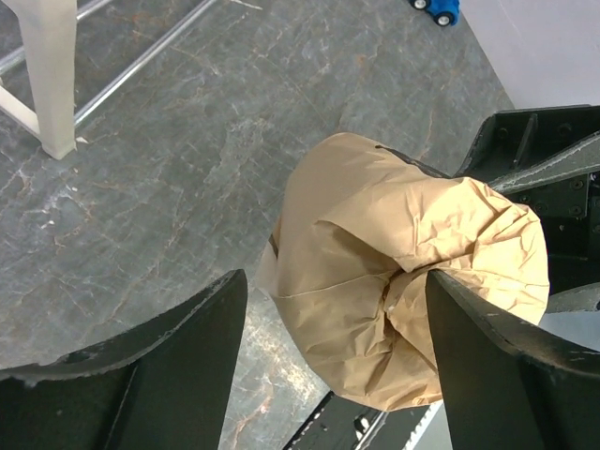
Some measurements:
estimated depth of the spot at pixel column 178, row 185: 38.6 cm.
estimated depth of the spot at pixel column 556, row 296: 19.2 cm.
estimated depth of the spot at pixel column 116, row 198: 36.2 cm.
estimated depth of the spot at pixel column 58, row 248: 33.7 cm.
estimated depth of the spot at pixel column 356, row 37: 51.6 cm.
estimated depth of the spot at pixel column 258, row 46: 44.8 cm.
